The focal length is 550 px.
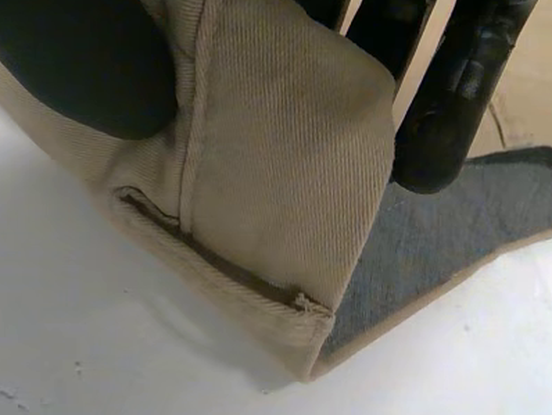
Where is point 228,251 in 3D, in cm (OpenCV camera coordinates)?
(-1.2, 1.1, 13.2)

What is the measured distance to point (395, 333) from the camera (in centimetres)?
18.8

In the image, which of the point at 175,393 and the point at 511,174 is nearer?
the point at 175,393

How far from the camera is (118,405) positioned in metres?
0.140

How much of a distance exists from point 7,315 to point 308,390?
0.087m

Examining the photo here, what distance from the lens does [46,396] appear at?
5.23 inches

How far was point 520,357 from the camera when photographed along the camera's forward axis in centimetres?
21.2

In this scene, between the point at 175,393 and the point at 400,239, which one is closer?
the point at 175,393

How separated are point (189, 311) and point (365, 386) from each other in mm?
62

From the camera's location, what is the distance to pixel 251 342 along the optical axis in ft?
0.530

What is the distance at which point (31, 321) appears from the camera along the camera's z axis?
0.136 meters

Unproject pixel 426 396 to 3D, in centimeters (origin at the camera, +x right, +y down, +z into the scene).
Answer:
(5.0, 6.2, 18.6)

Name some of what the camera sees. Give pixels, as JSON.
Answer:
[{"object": "shorts", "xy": [275, 142]}]

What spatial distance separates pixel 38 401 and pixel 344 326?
0.092 metres

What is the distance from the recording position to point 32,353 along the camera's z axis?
13.4 centimetres

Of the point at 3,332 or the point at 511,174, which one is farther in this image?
the point at 511,174

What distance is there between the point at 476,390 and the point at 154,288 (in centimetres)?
12.1

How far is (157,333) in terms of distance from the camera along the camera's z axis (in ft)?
0.490
